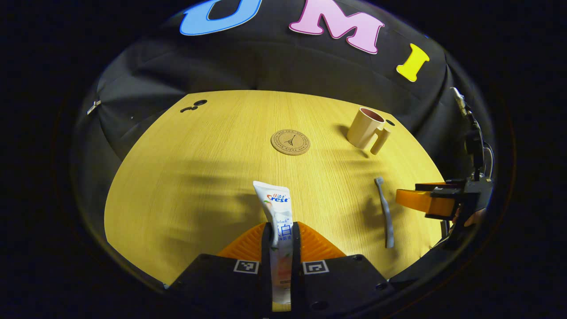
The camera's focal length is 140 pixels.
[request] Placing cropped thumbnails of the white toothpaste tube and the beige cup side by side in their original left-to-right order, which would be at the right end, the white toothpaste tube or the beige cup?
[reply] The beige cup.
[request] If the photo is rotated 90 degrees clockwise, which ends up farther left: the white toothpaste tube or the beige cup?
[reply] The white toothpaste tube.
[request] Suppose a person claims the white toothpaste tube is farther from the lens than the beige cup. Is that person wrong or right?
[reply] Wrong.
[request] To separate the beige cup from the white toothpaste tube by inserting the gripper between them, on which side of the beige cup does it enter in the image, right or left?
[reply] Left.
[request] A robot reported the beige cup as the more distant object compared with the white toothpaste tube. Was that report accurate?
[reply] Yes.
